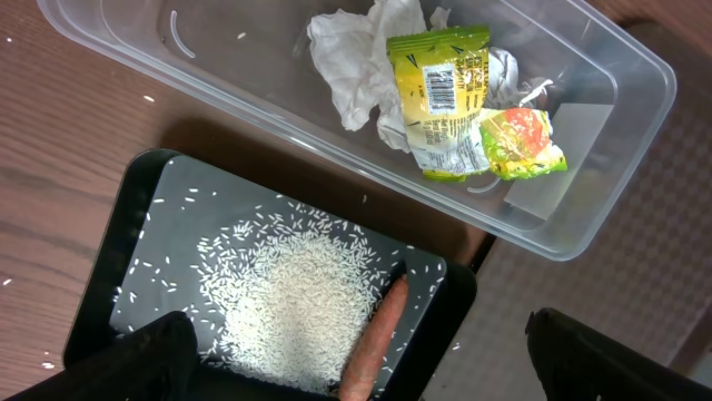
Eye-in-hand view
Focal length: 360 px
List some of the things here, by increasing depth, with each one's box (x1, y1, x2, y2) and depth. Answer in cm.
1. yellow snack wrapper: [387, 27, 490, 180]; 20.9 cm
2. white paper piece: [517, 78, 553, 108]; 24.2 cm
3. clear plastic container: [38, 0, 676, 261]; 24.6 cm
4. crumpled white tissue: [307, 0, 426, 151]; 25.0 cm
5. yellow snack wrapper: [478, 108, 567, 179]; 25.6 cm
6. white paper piece: [504, 104, 612, 221]; 26.8 cm
7. black tray: [63, 149, 476, 400]; 27.1 cm
8. white rice pile: [197, 205, 380, 394]; 30.7 cm
9. orange carrot: [338, 275, 408, 401]; 31.3 cm
10. brown placemat: [424, 25, 712, 401]; 36.7 cm

